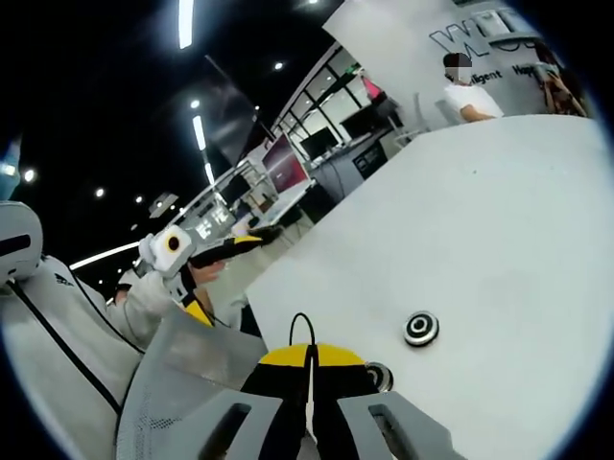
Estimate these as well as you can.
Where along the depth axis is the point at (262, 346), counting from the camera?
0.37 m
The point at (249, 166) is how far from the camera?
5.19 m
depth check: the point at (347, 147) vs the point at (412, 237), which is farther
The point at (347, 147)
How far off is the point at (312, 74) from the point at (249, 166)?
3.12 m
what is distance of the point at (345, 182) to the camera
2.26 m
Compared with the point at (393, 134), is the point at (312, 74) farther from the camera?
Yes
